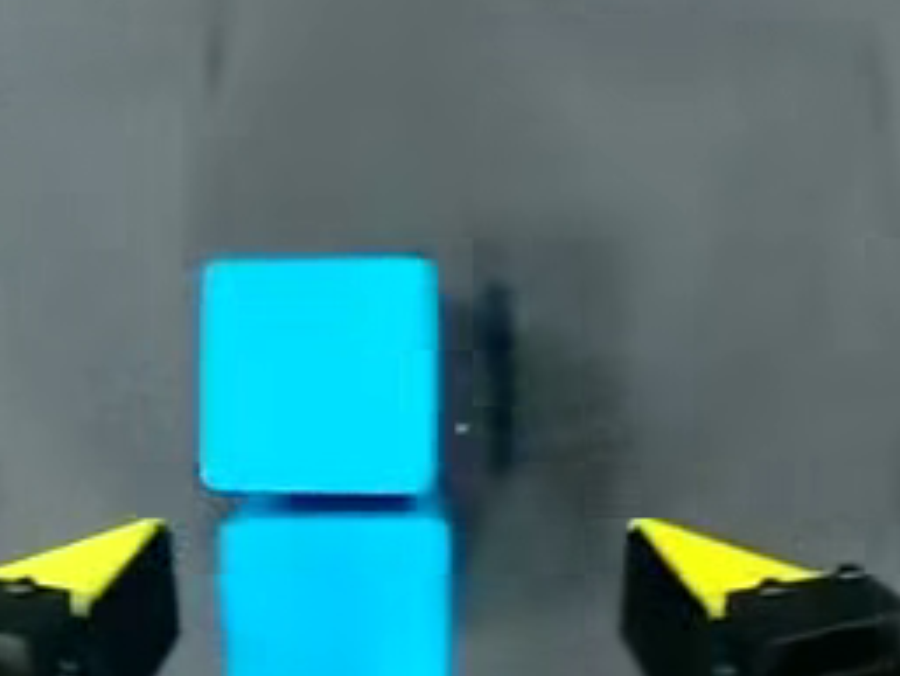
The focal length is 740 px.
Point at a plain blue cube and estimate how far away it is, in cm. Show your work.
Position in the image: (320, 348)
Edge pixels: (201, 376), (439, 376)
Span in the image = 439 - 201 = 238 px
Physical span: about 3.1 cm
Distance = focal length * physical span / span in the image = 740 * 3.1 / 238 = 9.6 cm
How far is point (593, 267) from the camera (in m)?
0.123
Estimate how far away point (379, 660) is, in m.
0.087
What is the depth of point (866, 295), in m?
0.122
